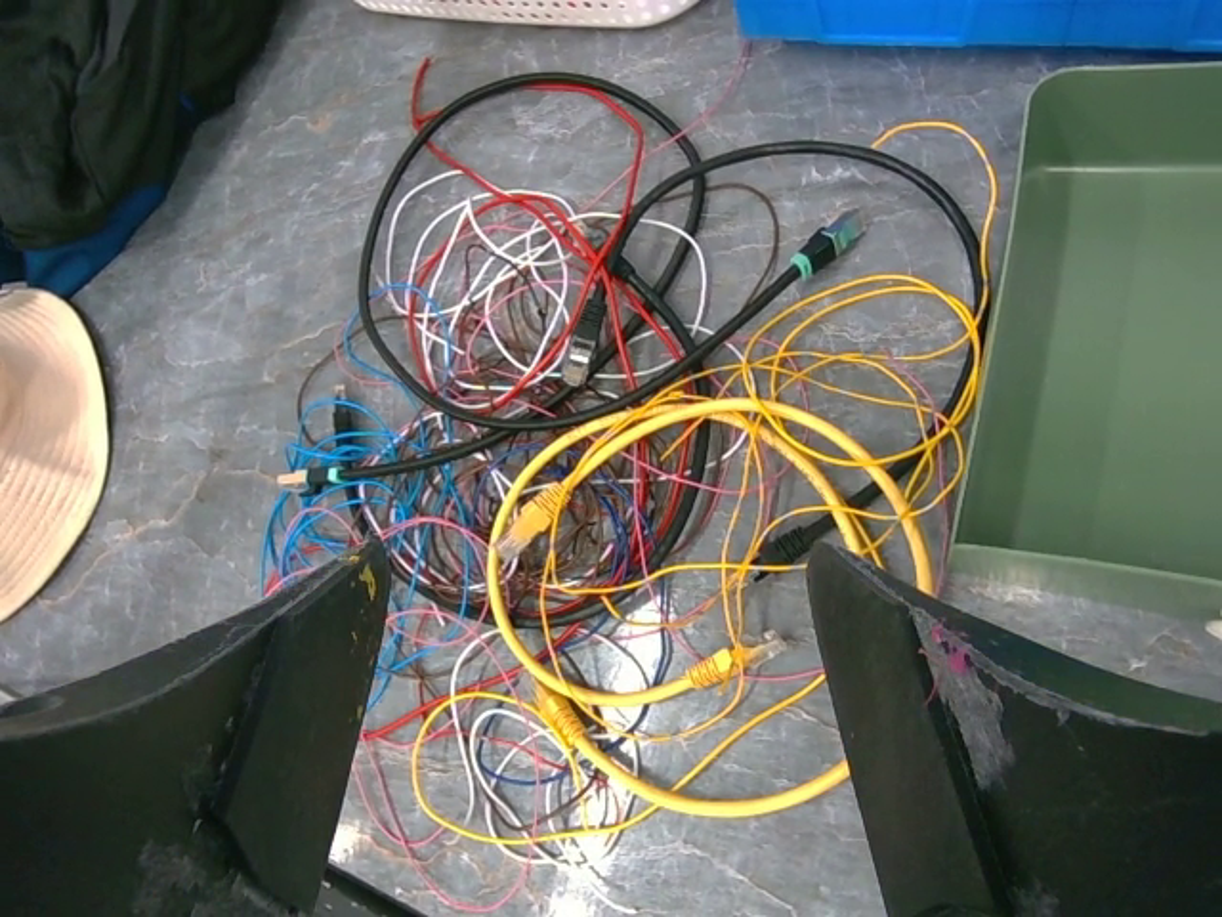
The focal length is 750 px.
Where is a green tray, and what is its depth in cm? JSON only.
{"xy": [1093, 491], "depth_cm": 29.7}
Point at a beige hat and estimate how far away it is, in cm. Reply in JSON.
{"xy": [52, 396], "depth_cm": 53.0}
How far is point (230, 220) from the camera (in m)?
0.544
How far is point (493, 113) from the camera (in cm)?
47.7
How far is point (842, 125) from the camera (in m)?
0.383
